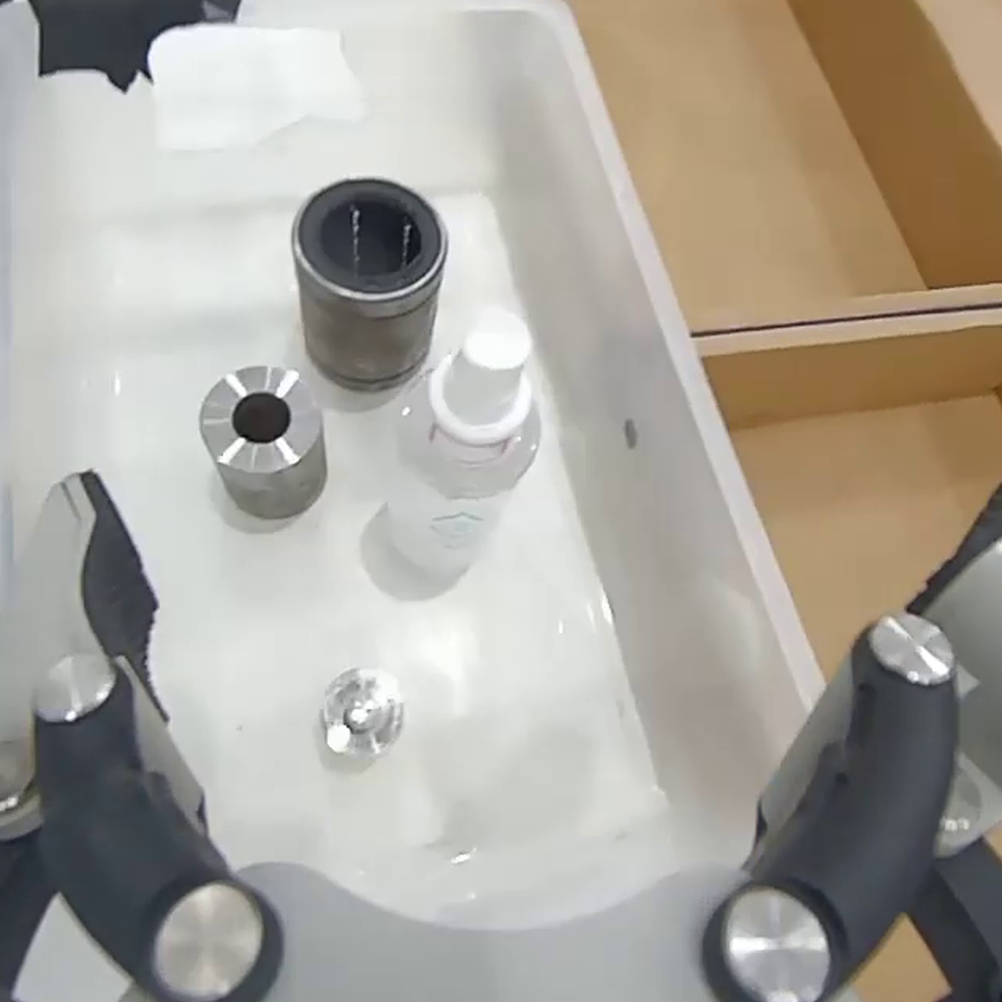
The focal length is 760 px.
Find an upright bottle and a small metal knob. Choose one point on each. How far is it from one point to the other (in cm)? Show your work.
Upright bottle: at (466, 467), depth ≈ 19.6 cm
Small metal knob: at (363, 711), depth ≈ 24.7 cm
Gap in the image plane ≈ 9.2 cm
Depth gap = 24.7 - 19.6 = 5.1 cm
Straight-line distance = √(gap in the image plane² + depth gap²) = √(9.2² + 5.1²) = 10.5 cm
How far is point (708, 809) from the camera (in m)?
0.242
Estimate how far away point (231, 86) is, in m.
0.274
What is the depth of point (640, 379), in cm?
24.7
